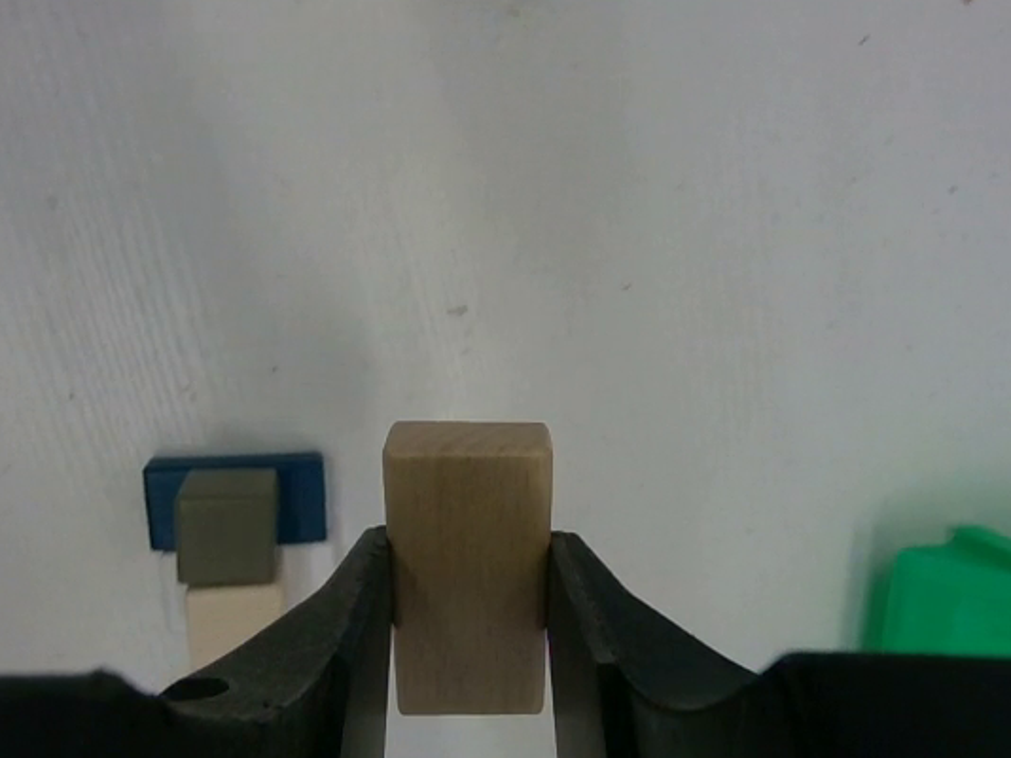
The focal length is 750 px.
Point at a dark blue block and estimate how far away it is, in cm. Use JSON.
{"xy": [300, 472], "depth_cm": 25.4}
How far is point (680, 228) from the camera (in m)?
0.273
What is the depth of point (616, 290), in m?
0.276
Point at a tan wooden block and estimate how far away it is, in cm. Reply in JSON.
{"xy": [466, 484], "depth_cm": 12.6}
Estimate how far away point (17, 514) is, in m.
0.248
